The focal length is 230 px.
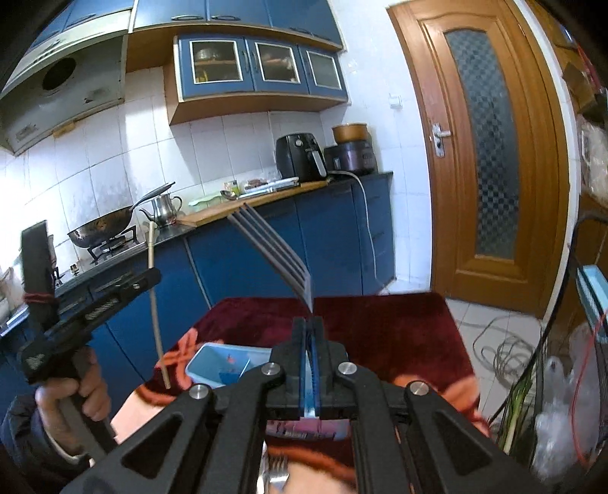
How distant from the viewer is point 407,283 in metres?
1.576

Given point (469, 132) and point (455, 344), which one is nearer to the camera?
point (455, 344)

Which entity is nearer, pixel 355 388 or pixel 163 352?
pixel 355 388

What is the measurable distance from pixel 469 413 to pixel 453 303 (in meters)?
1.241

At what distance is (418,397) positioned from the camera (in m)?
0.061

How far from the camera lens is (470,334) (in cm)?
96.9

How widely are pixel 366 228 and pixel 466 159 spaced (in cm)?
70.0

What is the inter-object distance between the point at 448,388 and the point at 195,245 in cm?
76.6

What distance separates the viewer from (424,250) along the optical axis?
1.391m

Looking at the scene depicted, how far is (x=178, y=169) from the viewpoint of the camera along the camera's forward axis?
1.020m

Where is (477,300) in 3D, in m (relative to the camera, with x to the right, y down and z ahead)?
(1.046, 0.219, 1.118)

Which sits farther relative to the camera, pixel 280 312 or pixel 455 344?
pixel 280 312

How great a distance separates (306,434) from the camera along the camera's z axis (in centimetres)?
22.8

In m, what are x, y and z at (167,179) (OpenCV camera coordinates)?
(-0.707, -0.435, 0.998)

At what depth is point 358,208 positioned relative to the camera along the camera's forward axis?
3.959 ft

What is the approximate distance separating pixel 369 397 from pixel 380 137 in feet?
5.068

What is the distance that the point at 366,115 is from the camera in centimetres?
126.0

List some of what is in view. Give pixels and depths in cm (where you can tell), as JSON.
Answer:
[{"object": "chopstick", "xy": [154, 304]}, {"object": "metal fork", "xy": [274, 251]}, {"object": "blue plastic box", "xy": [219, 363], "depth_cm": 29.2}, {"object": "wooden door", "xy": [483, 152], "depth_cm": 80.9}, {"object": "dark red cloth", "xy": [380, 327], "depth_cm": 40.2}]
